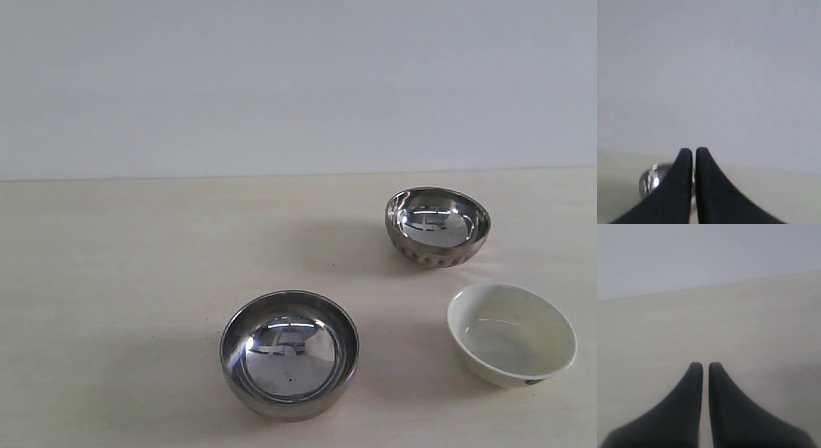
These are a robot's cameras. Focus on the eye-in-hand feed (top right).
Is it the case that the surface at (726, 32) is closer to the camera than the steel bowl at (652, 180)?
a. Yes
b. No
b
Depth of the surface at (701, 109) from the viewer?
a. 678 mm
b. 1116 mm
a
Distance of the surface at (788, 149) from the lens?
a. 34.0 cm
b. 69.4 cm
b
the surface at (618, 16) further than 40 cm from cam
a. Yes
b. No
a
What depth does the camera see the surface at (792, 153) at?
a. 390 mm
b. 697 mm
b
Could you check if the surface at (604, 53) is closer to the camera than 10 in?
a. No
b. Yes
a
